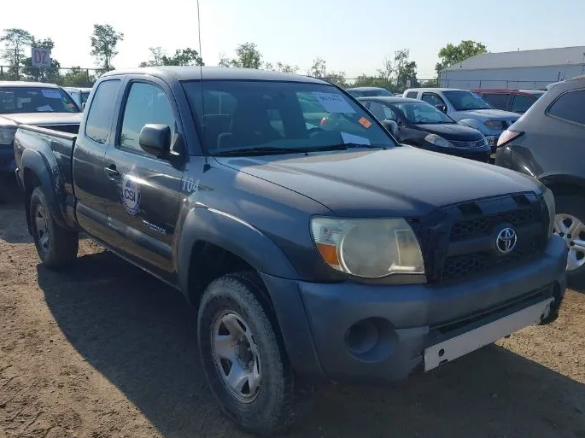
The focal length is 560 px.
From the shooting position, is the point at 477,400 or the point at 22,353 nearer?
the point at 477,400

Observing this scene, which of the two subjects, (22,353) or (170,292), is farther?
(170,292)

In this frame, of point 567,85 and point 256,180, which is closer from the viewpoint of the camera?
point 256,180

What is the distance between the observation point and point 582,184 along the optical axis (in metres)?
4.77

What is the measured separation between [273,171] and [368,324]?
0.98 metres

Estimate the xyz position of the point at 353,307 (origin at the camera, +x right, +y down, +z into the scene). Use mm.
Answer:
(256, 369, 2337)

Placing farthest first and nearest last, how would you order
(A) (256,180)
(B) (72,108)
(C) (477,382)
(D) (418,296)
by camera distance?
(B) (72,108)
(C) (477,382)
(A) (256,180)
(D) (418,296)

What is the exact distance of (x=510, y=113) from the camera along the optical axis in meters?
13.6

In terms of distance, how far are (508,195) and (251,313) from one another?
1411mm

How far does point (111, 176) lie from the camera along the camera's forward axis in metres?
4.00

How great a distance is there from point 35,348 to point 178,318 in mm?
1019

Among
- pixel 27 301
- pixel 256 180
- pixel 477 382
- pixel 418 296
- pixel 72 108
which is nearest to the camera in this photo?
pixel 418 296

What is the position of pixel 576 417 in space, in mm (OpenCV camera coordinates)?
(1543, 1080, 3037)

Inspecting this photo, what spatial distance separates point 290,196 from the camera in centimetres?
263

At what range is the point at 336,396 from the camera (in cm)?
327

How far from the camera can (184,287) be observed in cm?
325

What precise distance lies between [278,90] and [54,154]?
2.28 metres

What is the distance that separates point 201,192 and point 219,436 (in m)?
1.29

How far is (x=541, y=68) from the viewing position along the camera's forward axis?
5318 cm

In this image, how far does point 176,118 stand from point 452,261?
1.88 meters

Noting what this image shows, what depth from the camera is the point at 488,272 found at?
2677 millimetres

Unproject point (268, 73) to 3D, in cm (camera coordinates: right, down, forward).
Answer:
(-18, -107, 416)

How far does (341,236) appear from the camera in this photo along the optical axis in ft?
7.98
